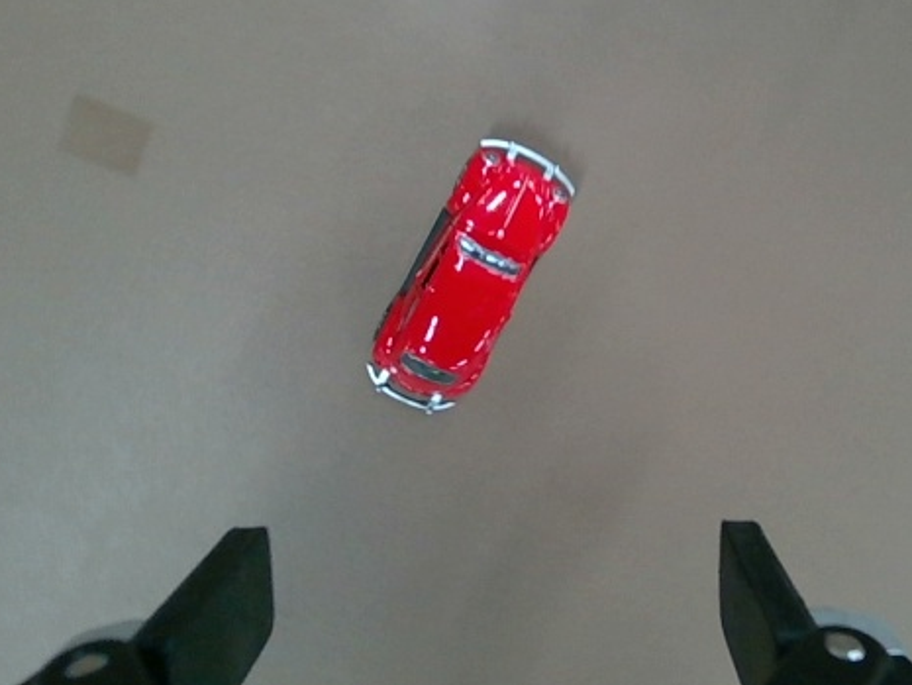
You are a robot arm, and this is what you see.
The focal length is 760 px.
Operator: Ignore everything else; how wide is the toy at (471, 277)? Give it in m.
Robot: The real-world width of the toy at (471, 277) is close to 0.042 meters.
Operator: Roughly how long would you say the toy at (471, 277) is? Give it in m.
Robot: In the real world, the longest dimension of the toy at (471, 277) is about 0.119 meters.
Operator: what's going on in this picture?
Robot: a small red toy car with silvery bumpers sits on a plain greyish-beige surface, seen from above with two dark gripper fingers at the bottom edge.
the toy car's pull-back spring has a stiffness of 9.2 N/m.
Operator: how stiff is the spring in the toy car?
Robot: 9.2 N/m
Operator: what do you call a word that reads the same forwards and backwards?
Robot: a palindrome
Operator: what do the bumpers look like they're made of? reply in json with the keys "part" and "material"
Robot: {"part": "bumpers", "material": "shiny metal or chrome-look plastic"}
